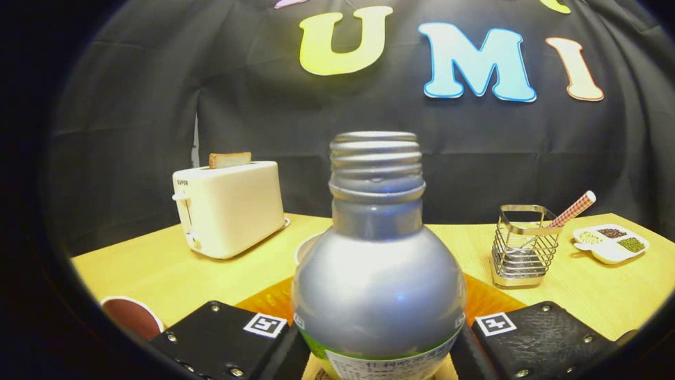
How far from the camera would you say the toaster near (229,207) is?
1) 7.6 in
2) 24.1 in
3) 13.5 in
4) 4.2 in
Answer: 3) 13.5 in
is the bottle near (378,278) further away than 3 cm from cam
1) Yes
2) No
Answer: 1) Yes
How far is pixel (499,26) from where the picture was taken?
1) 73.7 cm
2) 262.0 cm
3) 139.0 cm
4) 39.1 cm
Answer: 4) 39.1 cm
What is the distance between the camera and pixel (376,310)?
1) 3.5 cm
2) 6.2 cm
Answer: 2) 6.2 cm
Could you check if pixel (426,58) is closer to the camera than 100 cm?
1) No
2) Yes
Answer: 2) Yes
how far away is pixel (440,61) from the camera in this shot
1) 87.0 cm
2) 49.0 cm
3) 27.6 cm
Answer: 2) 49.0 cm
